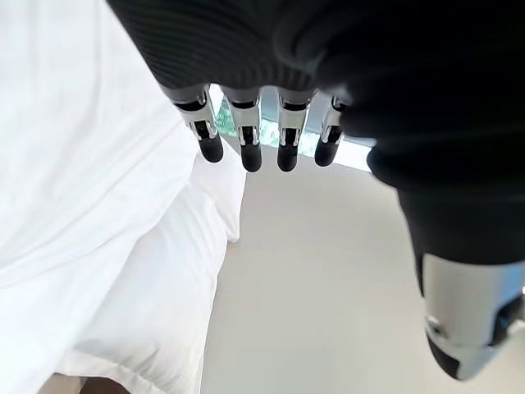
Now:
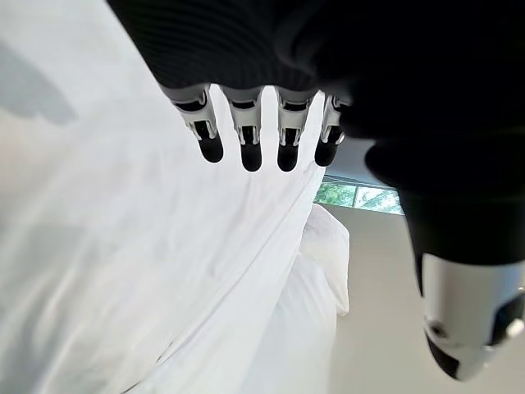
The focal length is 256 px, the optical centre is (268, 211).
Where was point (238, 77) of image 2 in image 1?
on the gripper
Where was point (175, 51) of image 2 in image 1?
on the gripper
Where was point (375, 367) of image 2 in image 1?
[254, 282]
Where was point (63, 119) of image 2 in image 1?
out of view
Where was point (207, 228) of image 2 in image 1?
[23, 136]
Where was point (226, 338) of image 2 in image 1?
[82, 268]
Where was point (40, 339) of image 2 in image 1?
out of view
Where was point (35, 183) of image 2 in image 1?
out of view
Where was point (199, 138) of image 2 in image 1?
on the gripper
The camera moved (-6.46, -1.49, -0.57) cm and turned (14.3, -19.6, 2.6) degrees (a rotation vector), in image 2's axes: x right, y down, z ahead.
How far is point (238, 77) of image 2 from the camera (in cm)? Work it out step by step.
Same point in image 1: it moves with the camera, so can't triangulate
Estimated depth ≈ 8.0 cm
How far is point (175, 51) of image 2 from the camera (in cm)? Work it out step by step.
Same point in image 1: it moves with the camera, so can't triangulate
Estimated depth ≈ 7.1 cm
